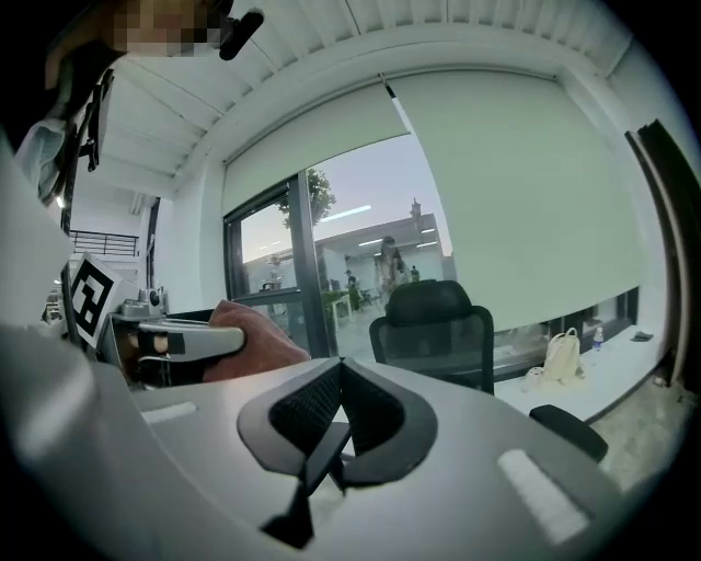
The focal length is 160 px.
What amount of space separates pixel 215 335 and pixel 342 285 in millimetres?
950

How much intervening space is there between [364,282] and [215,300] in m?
1.345

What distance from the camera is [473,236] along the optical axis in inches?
26.87

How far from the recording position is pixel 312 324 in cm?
104.9

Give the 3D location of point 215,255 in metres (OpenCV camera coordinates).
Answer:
(-1.254, -0.190, 1.320)

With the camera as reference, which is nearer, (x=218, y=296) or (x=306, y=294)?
(x=306, y=294)

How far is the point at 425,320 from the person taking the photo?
65.1 centimetres

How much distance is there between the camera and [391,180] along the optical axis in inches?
34.51

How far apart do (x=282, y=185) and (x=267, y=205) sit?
225mm

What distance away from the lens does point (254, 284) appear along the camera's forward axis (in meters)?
1.348

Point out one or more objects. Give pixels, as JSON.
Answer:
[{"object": "armrest", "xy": [569, 428]}]

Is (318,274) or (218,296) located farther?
(218,296)

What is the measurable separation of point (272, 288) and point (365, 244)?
2.705 ft

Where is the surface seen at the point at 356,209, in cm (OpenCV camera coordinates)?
(5.4, -41.1, 98.8)

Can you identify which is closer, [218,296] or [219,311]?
[219,311]

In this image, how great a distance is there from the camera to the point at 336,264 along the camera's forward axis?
3.542 feet

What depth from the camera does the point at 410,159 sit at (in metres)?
0.814

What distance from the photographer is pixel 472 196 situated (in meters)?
0.675
